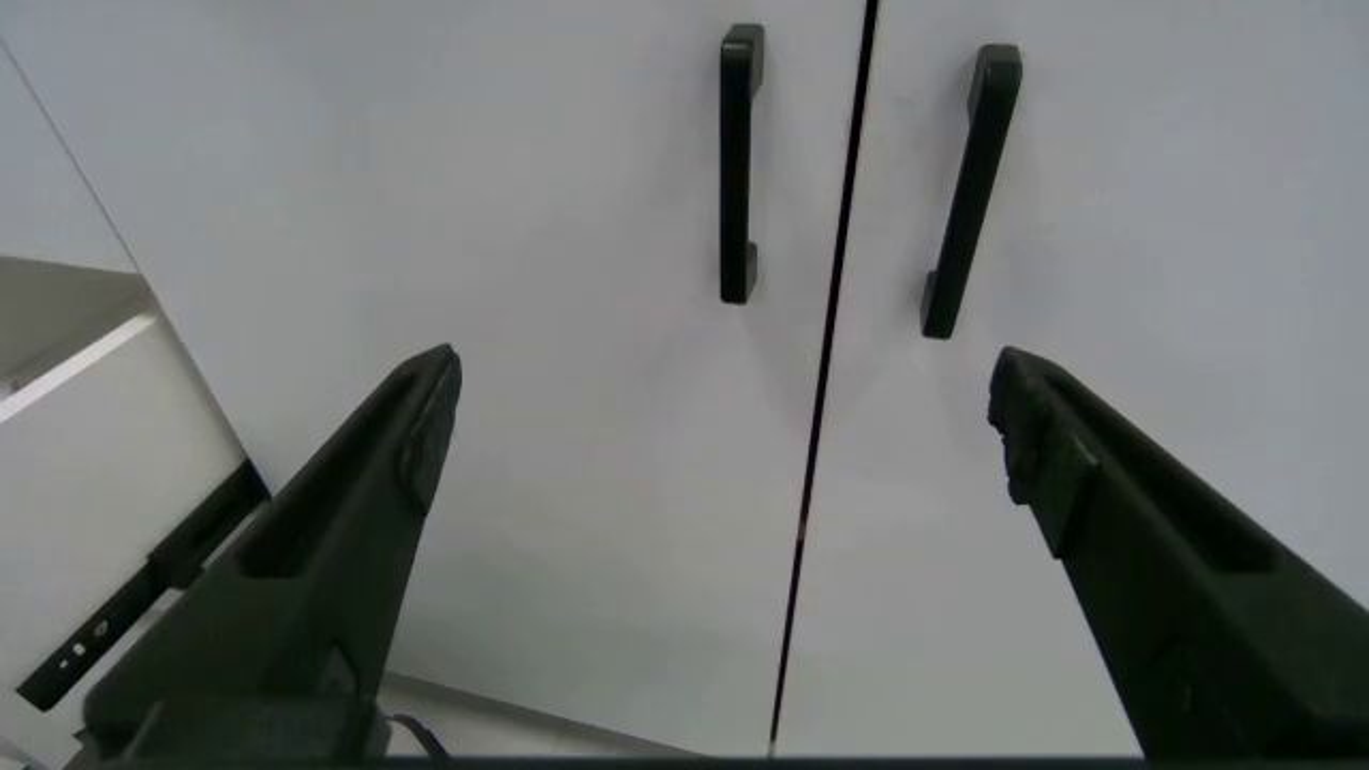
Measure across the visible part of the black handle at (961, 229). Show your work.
Physical span ≈ 10.3 cm
Opposite edges: (937, 337), (1004, 45)
Apparent span = √((1004 - 937)² + (337 - 45)²) = 300 px
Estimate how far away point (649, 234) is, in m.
0.297
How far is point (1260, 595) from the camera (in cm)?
7.2
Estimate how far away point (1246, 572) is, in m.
0.079
